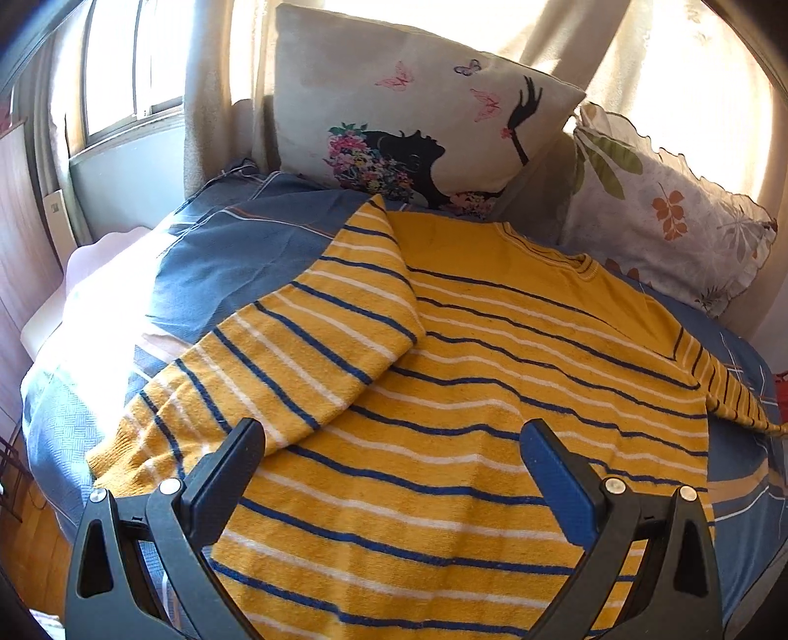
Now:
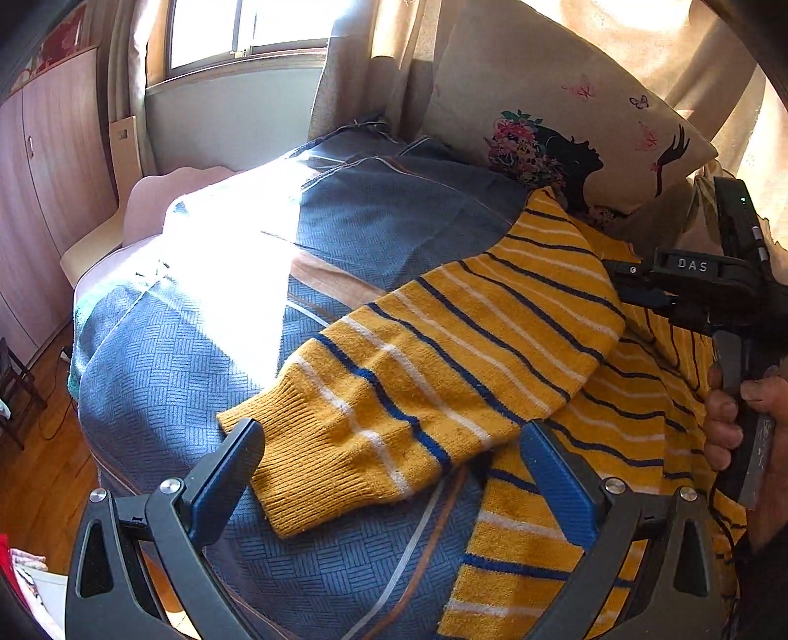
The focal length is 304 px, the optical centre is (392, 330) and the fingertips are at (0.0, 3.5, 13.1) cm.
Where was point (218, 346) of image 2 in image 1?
[88, 407]
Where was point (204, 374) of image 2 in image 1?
[82, 427]
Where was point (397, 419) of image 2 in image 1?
[171, 450]
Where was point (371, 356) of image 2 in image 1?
[165, 403]
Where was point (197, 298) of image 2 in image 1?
[77, 375]
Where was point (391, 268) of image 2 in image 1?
[202, 322]
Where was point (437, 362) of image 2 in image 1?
[198, 403]
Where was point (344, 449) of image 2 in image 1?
[137, 471]
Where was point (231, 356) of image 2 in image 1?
[96, 413]
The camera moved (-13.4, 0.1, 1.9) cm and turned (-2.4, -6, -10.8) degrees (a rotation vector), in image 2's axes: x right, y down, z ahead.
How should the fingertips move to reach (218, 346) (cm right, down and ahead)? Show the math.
Match in image 1: (88, 407)
Lens distortion: too large to triangulate
Depth ~ 15.1 cm
Right of the camera ~ -9.8 cm
Down from the camera ~ 0.9 cm
From the fingertips = (right, down, depth) - fingertips = (-9.8, 0.9, 15.1) - (0.0, 3.5, 13.1) = (-9.8, -2.6, 2.0) cm
Would the fingertips close on that exact spot? no
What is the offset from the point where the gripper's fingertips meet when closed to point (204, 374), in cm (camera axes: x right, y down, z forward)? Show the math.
Match in image 1: (82, 427)
Lens distortion: too large to triangulate
Depth ~ 13.5 cm
Right of the camera ~ -9.8 cm
Down from the camera ~ 2.3 cm
From the fingertips = (right, down, depth) - fingertips = (-9.8, 2.3, 13.5) - (0.0, 3.5, 13.1) = (-9.8, -1.2, 0.4) cm
Would the fingertips close on that exact spot? no
